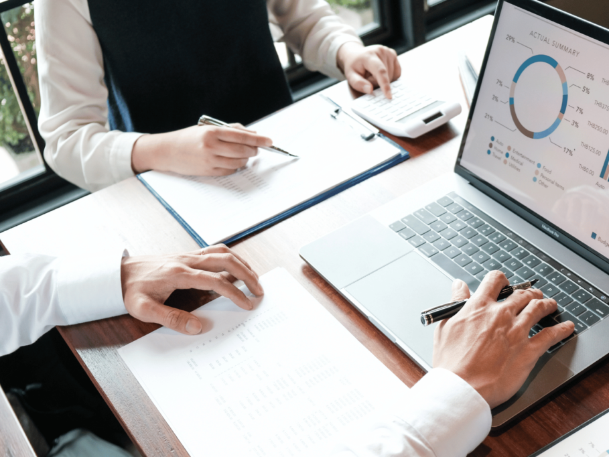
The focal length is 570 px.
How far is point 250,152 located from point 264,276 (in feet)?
1.03

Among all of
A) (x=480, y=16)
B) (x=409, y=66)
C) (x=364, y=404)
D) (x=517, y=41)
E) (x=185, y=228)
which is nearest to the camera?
(x=364, y=404)

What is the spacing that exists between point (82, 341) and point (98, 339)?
2 centimetres

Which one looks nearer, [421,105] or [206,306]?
[206,306]

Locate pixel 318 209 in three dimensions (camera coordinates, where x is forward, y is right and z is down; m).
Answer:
(1.03, 0.03, -0.03)

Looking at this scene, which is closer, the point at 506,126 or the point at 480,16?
the point at 506,126

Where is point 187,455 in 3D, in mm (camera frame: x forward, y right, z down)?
(685, -138, 270)

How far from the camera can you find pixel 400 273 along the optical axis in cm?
86

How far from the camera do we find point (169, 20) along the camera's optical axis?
138 cm

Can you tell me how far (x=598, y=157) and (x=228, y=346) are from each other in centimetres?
57

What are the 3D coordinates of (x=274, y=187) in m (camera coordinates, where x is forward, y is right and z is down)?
(1.08, -0.06, -0.08)

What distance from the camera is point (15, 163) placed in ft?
6.36

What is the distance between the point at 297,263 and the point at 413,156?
13.9 inches

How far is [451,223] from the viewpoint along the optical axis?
0.93m

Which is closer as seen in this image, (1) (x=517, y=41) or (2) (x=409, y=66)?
(1) (x=517, y=41)

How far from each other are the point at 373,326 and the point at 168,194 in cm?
50

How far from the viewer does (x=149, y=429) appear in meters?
0.72

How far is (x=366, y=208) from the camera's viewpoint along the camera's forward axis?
3.31ft

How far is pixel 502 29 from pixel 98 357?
0.77m

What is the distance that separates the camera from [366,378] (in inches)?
28.9

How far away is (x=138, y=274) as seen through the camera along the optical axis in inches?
35.3

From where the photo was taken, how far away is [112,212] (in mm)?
1085

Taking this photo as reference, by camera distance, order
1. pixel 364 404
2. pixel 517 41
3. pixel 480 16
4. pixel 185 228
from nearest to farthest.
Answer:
pixel 364 404
pixel 517 41
pixel 185 228
pixel 480 16
